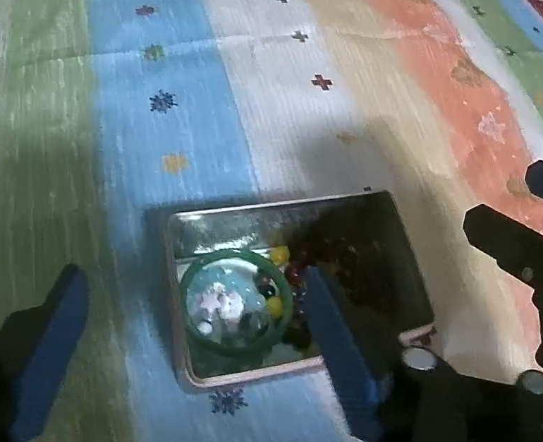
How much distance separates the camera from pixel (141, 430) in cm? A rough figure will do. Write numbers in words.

Twenty-two centimetres

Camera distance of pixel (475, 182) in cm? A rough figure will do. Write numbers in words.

Thirty-seven centimetres

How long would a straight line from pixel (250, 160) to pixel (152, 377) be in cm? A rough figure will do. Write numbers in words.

Seventeen centimetres

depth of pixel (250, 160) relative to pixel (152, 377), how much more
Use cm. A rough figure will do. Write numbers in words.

Nine centimetres

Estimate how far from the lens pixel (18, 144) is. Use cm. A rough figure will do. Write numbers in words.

Twenty-eight centimetres

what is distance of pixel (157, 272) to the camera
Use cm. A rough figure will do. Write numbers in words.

Twenty-seven centimetres

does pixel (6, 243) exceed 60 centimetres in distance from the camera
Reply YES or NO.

NO

